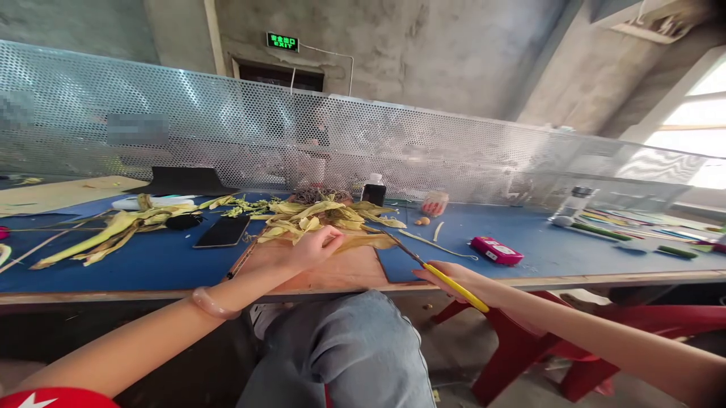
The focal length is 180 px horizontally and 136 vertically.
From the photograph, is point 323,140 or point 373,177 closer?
point 373,177

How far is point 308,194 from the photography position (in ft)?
2.342

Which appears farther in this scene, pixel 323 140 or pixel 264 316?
pixel 323 140

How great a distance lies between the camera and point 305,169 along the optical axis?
2.524 feet

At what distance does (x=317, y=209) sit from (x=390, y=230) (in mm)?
232

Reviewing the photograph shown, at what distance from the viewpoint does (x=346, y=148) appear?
29.26 inches

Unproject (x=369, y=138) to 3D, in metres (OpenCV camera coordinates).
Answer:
(0.057, -0.370, 0.730)

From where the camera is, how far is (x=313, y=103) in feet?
2.126

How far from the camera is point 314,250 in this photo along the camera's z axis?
0.292m

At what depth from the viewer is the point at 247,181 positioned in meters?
0.762

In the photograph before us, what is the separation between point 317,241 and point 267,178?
2.029 ft

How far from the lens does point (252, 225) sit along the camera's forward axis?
0.471m

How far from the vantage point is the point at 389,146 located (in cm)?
75.7

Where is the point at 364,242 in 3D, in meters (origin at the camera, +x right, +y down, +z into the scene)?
(0.016, 0.085, 0.321)

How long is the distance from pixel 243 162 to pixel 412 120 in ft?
2.295

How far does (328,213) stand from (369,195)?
69.6 centimetres

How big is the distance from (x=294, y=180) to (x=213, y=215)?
1.223 ft

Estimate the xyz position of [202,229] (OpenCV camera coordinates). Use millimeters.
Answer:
(-360, 70, 424)

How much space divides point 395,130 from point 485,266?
2.205 ft

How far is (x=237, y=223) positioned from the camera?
18.15 inches
